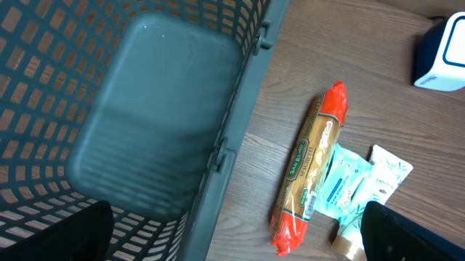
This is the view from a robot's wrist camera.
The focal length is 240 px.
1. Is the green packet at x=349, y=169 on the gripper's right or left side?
right
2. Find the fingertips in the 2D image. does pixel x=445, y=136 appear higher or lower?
higher
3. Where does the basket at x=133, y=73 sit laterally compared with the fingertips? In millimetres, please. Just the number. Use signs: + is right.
-189
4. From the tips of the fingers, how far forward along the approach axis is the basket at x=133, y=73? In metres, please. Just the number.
0.373
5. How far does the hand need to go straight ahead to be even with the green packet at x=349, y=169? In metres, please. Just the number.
0.279
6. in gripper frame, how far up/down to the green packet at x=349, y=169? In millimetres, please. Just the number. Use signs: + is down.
176
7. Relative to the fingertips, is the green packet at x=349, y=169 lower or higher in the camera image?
higher
